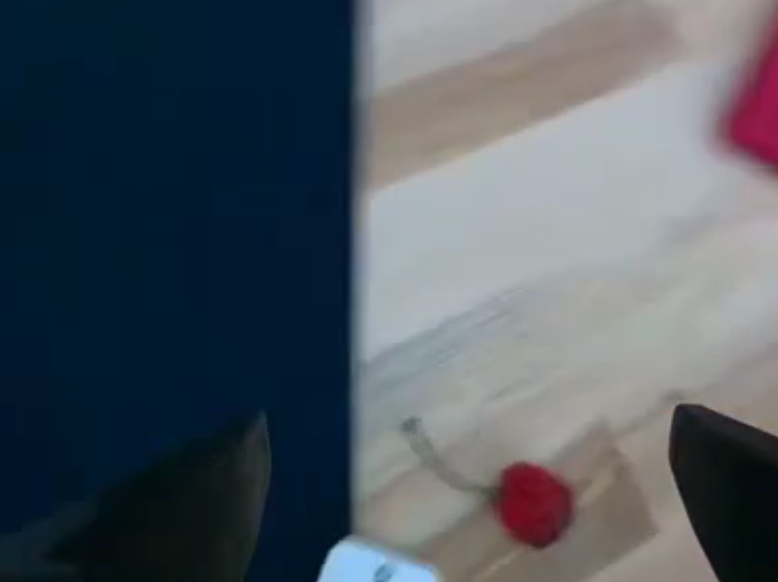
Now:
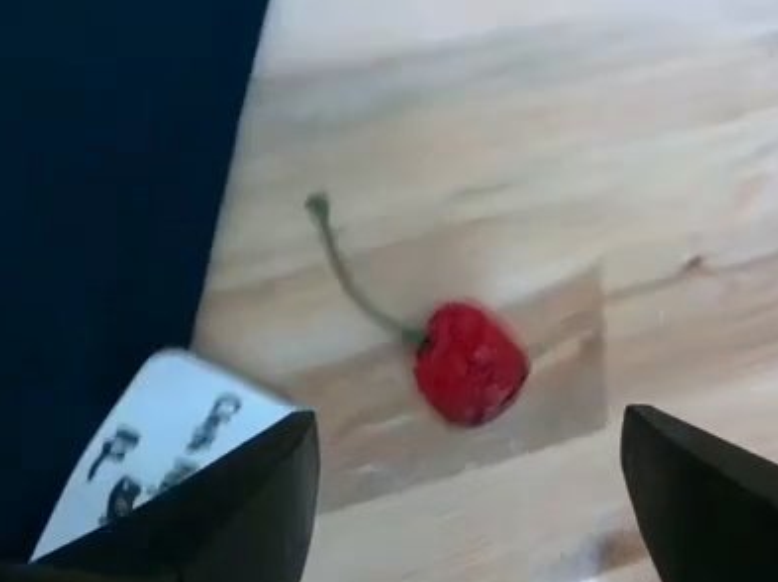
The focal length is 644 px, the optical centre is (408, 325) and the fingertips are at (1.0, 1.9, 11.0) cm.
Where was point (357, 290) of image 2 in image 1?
[448, 474]
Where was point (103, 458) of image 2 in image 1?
out of view
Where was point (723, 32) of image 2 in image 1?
[627, 250]
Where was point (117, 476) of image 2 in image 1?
out of view
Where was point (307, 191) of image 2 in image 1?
[400, 419]
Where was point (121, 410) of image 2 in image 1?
out of view
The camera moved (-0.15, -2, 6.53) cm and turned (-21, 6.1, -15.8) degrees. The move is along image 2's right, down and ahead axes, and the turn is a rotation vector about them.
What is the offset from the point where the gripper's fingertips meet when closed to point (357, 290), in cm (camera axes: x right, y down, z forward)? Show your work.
In image 1: (448, 474)
Lens distortion: small
Corrected for the turn = (448, 474) rotated by (21, -6.1, 15.8) degrees = (370, 233)
Disparity in y = 233 - 290 = -57 px
Pixels from centre = 233 - 325 = -92 px
Depth = (focal length * move down - pixels from centre * move ahead) / disparity = (644 * (-2) - (-92) * 6.53) / (-57) = (-1288 - (-600.76)) / (-57) = -687.24 / (-57) = 12.1 cm
Right of the camera = (x - centre x) * depth / focal length = (357 - 408) * 12.1 / 644 = -1.0 cm
Down from the camera = (y - centre y) * depth / focal length = (290 - 325) * 12.1 / 644 = -0.7 cm
Offset = (right, down, depth) - fingertips = (-1.0, -0.7, 12.1) - (1.0, 1.9, 11.0) = (-2.0, -2.6, 1.1) cm
Would the fingertips close on that exact spot? no
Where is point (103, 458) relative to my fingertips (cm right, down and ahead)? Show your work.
In image 1: out of view, so can't triangulate
Depth by eye: about 11.1 cm
Right of the camera = (x - centre x) * depth / focal length = (103 - 408) * 11.1 / 644 = -5.3 cm
Down from the camera = (y - centre y) * depth / focal length = (458 - 325) * 11.1 / 644 = 2.3 cm
Offset = (right, down, depth) - fingertips = (-5.3, 2.3, 11.1) - (1.0, 1.9, 11.0) = (-6.3, 0.4, 0.1) cm
Would the fingertips close on that exact spot? no
